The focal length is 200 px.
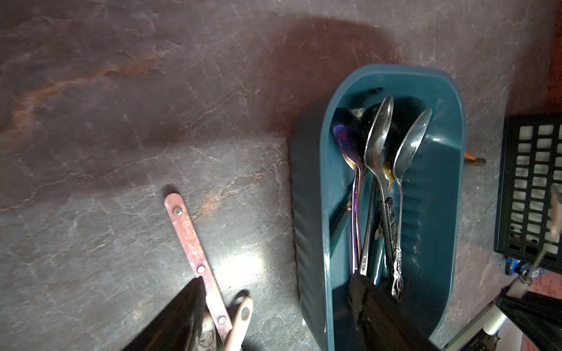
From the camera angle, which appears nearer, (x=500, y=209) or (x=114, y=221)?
(x=114, y=221)

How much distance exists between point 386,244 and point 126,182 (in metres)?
0.251

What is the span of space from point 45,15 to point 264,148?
0.145m

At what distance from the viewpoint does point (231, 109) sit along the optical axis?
0.510 ft

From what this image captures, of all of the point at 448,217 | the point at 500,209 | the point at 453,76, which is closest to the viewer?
the point at 448,217

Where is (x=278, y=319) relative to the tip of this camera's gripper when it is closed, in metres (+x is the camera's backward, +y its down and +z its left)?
(-0.104, 0.087, 0.001)

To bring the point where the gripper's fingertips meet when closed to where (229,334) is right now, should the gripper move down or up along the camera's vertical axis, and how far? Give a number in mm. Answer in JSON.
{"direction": "down", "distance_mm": 75}

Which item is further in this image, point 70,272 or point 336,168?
point 336,168

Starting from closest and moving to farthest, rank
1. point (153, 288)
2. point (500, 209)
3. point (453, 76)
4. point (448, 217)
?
point (153, 288) → point (448, 217) → point (453, 76) → point (500, 209)

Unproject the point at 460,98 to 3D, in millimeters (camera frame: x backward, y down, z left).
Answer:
(-171, -62, -158)

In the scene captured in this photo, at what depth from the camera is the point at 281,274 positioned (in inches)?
7.65

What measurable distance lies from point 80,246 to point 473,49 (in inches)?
19.41

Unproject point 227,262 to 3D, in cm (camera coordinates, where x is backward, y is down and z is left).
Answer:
(-16.9, 7.1, 4.4)

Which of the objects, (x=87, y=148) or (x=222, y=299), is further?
(x=222, y=299)

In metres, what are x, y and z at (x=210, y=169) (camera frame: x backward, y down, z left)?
(-0.154, -0.003, 0.053)

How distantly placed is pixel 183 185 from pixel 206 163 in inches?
0.88

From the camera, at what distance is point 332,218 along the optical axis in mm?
210

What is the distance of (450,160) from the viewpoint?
0.192m

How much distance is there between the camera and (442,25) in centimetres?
25.3

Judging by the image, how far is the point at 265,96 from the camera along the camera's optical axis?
166mm

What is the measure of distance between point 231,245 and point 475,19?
17.00 inches

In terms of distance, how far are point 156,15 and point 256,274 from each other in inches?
7.90

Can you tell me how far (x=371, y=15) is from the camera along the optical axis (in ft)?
0.665

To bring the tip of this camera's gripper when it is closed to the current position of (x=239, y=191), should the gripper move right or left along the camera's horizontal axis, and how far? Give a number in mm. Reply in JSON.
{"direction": "left", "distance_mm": 33}

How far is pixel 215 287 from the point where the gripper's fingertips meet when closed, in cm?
8.5

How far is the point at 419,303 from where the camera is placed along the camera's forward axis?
8.80 inches

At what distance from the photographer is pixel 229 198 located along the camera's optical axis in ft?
0.535
